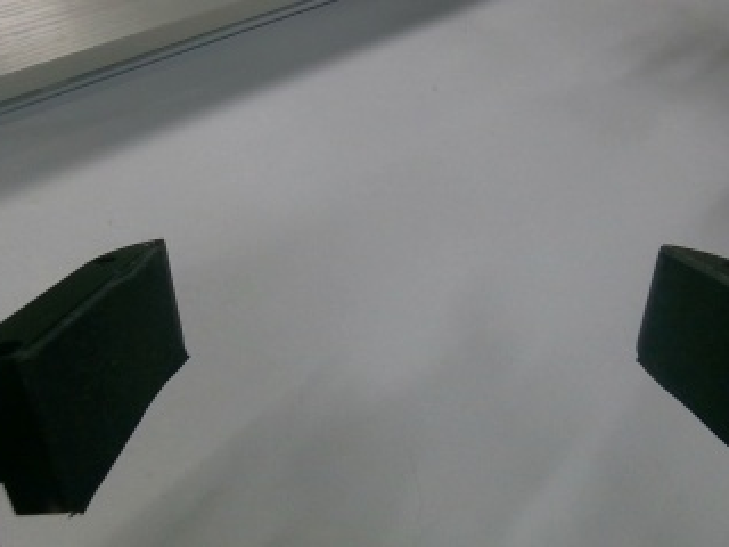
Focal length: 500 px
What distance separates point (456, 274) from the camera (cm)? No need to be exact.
17 cm
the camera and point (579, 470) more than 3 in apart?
yes
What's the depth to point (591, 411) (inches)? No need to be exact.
6 in
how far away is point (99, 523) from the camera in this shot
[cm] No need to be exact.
12 cm
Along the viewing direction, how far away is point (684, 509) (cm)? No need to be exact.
13 cm
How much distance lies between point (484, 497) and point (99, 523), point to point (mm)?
93 mm
